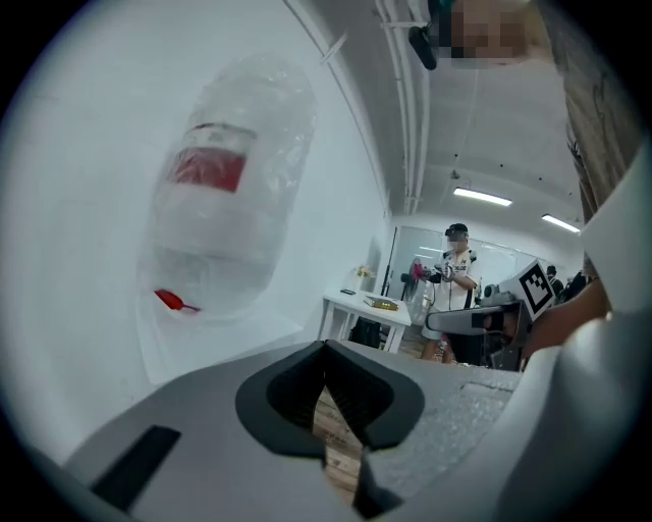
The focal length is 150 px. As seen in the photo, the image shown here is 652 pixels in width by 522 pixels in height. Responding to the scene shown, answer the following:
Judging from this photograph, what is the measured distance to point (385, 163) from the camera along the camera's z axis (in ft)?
7.080

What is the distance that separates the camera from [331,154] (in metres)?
0.819

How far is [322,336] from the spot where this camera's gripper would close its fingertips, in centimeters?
116.9

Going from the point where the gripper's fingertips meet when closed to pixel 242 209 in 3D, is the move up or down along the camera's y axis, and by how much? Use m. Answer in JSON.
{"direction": "up", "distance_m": 0.130}

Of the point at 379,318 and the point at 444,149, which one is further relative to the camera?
the point at 444,149

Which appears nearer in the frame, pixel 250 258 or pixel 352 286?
pixel 250 258

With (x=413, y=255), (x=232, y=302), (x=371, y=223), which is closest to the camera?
(x=232, y=302)

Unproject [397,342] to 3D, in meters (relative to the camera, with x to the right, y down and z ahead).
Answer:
(0.481, 0.531, 0.894)

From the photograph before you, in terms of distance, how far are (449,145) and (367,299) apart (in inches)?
135.22

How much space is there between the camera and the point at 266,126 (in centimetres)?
18.5

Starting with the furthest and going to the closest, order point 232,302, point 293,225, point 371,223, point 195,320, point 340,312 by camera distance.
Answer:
1. point 371,223
2. point 340,312
3. point 293,225
4. point 232,302
5. point 195,320

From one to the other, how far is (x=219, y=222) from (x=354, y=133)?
1.362 metres

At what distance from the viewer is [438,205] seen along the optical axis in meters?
3.300

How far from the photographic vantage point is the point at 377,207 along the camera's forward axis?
2164mm

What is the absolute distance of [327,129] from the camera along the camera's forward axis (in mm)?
722

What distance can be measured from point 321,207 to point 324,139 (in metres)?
0.393

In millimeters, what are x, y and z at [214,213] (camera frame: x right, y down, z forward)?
(-150, -66, 177)

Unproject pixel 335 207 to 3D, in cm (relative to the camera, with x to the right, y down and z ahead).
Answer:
(7.2, -36.9, 100.2)

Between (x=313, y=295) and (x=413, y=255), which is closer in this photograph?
(x=313, y=295)

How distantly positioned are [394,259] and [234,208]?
4169 millimetres

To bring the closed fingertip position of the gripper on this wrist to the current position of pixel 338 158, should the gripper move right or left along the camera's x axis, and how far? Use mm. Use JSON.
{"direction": "right", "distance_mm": 82}

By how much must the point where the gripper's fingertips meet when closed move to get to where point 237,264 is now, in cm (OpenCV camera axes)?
(-14.8, -4.9, 11.7)

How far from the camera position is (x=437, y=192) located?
3.157m

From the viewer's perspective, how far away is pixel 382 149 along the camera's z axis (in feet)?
6.105

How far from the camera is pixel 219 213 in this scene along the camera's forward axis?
0.181 m

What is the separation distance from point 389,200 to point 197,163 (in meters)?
3.620

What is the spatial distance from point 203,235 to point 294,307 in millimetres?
696
